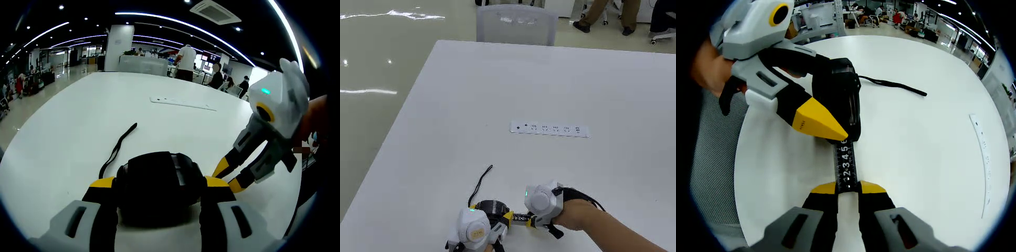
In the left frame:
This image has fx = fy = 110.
[request] Now determine: the tape at pixel [158, 185] or the surface at [129, 130], which is farther from the camera?
[reply] surface at [129, 130]
[request] Give me the depth of the surface at [160, 138]. Answer in centimeters. Digits only.
[reply] 23.1
[request] How far away from the viewer does the surface at [138, 128] sit, in centimeters? Digits only.
[reply] 24.2
[request] Which is more close to camera, the surface at [107, 96] or the surface at [205, 144]?
[reply] surface at [205, 144]
[request] Is the surface at [190, 86] located more distant from the camera compared to the surface at [219, 143]?
[reply] yes
[request] Estimate how far the surface at [129, 130] lies from the surface at [190, 86] in the physical scene. Answer in centimeters. Digits only.
[reply] 70.5
[request] How far is the surface at [138, 128] from the tape at pixel [158, 185], in centimeters? Digits only.
[reply] 17.9
